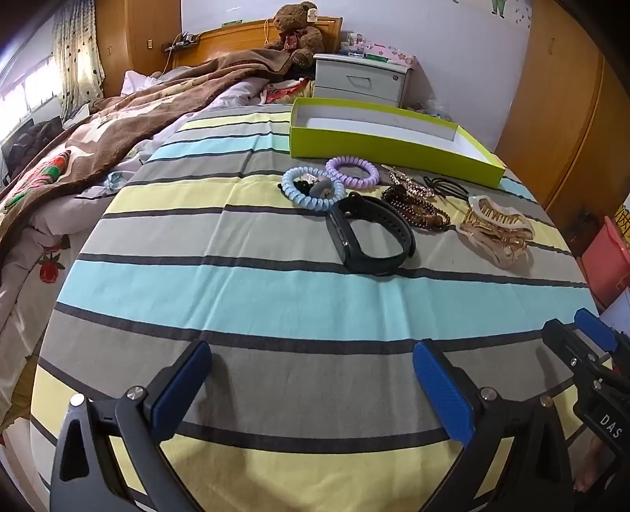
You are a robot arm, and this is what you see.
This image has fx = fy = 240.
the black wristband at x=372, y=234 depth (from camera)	17.2 centimetres.
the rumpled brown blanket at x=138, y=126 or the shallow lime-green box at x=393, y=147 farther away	The rumpled brown blanket.
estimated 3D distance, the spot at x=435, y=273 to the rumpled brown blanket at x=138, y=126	74.9 centimetres.
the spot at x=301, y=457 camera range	8.6 centimetres.
